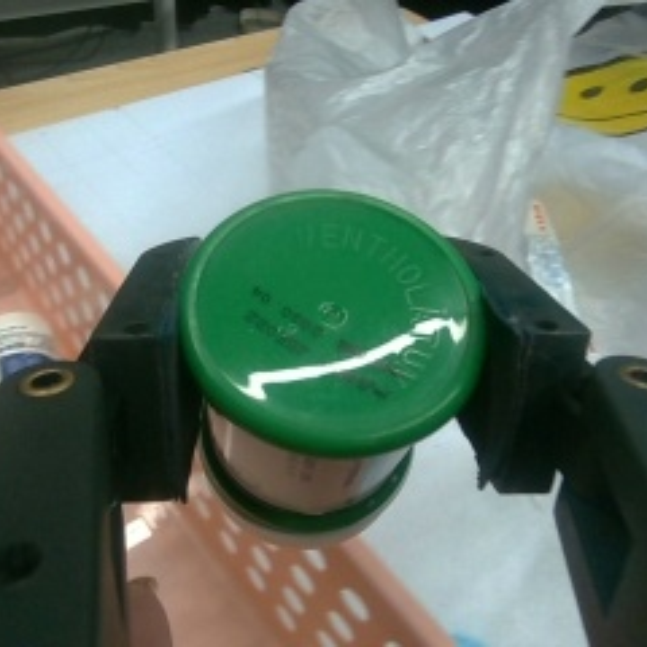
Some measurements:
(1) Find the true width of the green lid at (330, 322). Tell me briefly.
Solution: In reality, the green lid at (330, 322) is 3.6 cm wide.
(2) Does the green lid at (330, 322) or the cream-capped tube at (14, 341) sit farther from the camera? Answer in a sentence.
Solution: Seen from the camera, of the green lid at (330, 322) and the cream-capped tube at (14, 341) the further one is the cream-capped tube.
